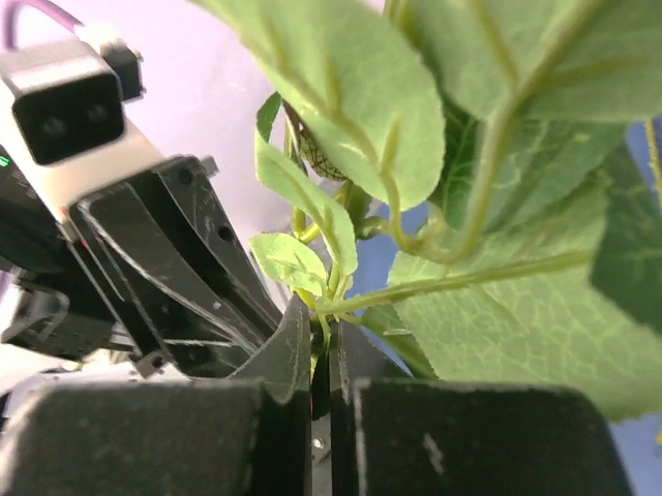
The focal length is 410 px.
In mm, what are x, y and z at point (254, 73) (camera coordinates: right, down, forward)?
(-109, -258, 593)

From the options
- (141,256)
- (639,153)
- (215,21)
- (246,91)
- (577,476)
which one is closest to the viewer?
(577,476)

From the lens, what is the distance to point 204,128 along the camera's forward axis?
0.609 metres

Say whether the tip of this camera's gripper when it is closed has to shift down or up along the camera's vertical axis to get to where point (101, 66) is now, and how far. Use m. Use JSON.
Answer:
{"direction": "up", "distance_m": 0.097}

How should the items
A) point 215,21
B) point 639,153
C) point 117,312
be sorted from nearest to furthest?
point 117,312 → point 639,153 → point 215,21

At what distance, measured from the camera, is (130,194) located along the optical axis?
0.178 meters

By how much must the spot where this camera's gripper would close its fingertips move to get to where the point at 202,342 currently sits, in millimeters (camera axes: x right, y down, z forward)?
(-58, 24, 43)

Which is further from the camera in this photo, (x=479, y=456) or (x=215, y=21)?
(x=215, y=21)

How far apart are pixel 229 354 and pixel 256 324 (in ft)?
0.094

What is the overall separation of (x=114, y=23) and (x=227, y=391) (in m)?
0.608

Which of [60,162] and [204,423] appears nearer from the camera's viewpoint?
[204,423]

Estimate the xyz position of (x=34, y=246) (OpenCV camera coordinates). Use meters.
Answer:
(-0.167, -0.001, 0.227)

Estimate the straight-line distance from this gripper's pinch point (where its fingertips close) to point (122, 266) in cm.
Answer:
9.6

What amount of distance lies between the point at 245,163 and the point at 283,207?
112mm

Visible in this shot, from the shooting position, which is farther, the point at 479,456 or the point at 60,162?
the point at 60,162

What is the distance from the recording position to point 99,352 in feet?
0.993

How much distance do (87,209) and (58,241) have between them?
0.089 metres

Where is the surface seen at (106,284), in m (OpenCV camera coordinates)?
(-0.107, 0.017, 0.192)

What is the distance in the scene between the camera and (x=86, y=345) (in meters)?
0.290

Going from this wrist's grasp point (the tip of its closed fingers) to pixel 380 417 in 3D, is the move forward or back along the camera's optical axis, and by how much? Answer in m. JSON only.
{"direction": "back", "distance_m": 0.117}

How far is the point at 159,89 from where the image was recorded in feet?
1.828

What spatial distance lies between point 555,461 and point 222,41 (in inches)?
24.65

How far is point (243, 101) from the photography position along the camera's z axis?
0.608 metres

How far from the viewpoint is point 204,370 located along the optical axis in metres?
0.204

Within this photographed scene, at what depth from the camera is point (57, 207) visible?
0.176 metres

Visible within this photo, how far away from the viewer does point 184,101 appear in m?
0.578

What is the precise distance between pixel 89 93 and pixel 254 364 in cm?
14.9
